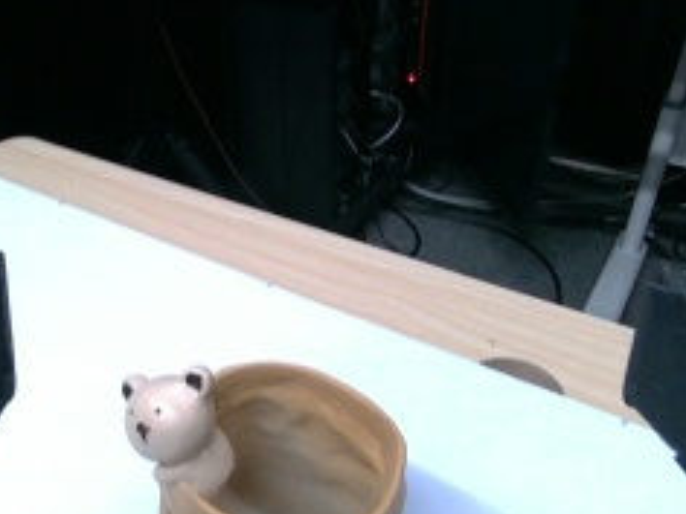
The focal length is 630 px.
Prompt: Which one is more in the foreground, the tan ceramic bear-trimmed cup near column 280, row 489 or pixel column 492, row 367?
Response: The tan ceramic bear-trimmed cup near column 280, row 489.

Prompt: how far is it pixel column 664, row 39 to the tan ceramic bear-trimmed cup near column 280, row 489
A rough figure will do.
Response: 1.64 m.

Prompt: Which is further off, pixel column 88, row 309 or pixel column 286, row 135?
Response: Pixel column 286, row 135.

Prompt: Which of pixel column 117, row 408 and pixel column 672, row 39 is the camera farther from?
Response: Pixel column 672, row 39.

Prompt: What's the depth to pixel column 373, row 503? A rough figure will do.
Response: 0.24 m.

